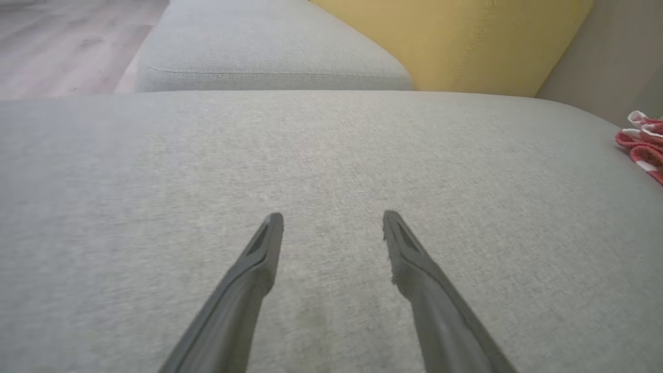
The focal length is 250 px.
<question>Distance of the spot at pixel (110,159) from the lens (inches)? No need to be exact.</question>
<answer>The spot at pixel (110,159) is at a depth of 6 in.</answer>
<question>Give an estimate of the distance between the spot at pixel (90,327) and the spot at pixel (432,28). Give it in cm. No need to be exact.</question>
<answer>The distance from the spot at pixel (90,327) to the spot at pixel (432,28) is 70 cm.</answer>
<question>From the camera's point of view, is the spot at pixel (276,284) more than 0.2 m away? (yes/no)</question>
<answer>No</answer>
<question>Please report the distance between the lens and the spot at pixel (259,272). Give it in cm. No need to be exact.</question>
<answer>The distance between the lens and the spot at pixel (259,272) is 7 cm.</answer>
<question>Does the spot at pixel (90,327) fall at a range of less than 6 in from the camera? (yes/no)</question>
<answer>Yes</answer>
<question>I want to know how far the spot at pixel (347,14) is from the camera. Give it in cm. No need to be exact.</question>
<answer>From where the picture was taken, the spot at pixel (347,14) is about 89 cm away.</answer>
